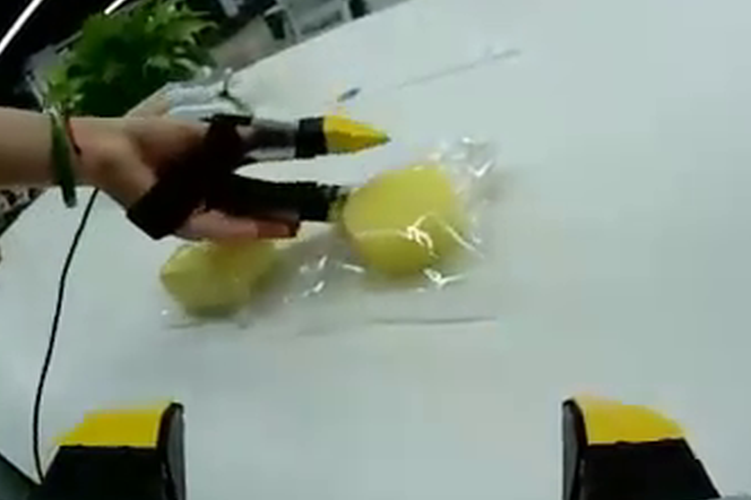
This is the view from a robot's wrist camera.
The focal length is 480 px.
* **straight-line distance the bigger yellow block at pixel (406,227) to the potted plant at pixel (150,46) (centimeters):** 74.6
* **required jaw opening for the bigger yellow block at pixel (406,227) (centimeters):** 7.4
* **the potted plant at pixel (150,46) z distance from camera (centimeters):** 80.8
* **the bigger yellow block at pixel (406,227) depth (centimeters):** 29.2
